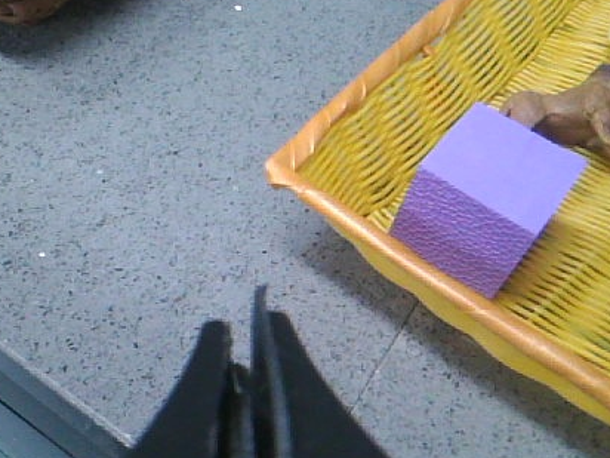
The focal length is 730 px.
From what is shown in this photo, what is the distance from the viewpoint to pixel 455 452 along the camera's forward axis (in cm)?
34.3

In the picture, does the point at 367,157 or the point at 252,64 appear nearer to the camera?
the point at 367,157

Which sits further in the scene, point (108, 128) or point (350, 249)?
point (108, 128)

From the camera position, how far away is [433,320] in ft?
1.250

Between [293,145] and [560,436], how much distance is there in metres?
0.178

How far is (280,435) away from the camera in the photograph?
3.22 inches

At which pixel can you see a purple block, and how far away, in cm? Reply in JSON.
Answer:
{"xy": [489, 196], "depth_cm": 33.6}

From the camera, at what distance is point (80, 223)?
0.394 metres

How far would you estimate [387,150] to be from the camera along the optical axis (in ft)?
1.318

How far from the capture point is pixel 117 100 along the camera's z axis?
45.1cm

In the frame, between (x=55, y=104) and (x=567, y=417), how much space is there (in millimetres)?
332

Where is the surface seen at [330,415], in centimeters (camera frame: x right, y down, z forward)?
(0.3, 2.1, 8.5)

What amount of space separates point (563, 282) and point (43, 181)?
0.286 m

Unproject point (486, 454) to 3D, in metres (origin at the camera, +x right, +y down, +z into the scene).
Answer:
(0.080, 0.099, 0.344)

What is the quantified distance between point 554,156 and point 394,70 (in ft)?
0.313

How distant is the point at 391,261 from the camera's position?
0.313m

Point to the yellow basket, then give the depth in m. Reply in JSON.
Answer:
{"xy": [357, 132], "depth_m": 0.379}

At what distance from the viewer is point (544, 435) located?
0.353 meters

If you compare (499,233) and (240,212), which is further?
(240,212)
